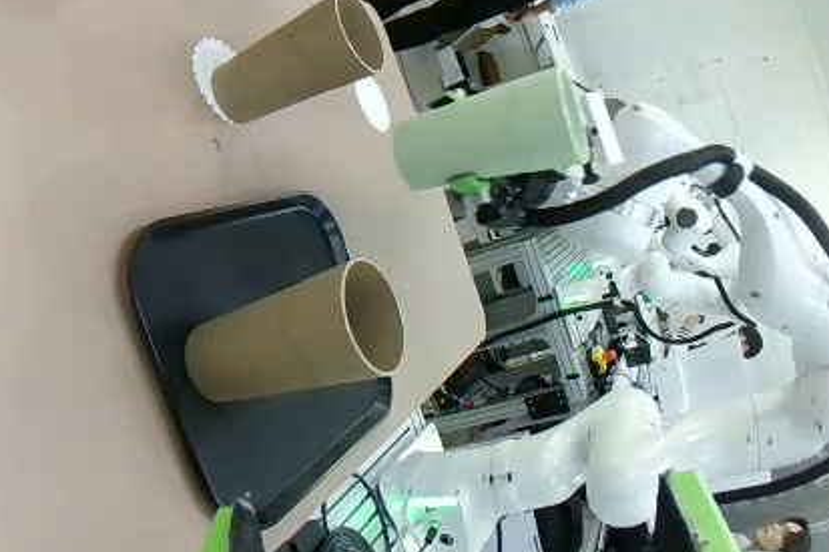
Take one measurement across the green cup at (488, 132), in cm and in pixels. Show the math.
Physical span: about 7.3 cm
Opposite edges: (477, 97), (503, 175)
Span in the image = sqrt((503 - 477)^2 + (175 - 97)^2) = 82 px
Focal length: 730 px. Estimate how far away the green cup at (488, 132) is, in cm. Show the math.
Depth = focal length * physical span / span in the image = 730 * 7.3 / 82 = 65.0 cm
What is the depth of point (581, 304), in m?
2.51
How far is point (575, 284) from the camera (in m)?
2.81
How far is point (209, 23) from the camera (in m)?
0.71
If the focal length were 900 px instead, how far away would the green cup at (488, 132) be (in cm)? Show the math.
Depth = focal length * physical span / span in the image = 900 * 7.3 / 82 = 80.1 cm
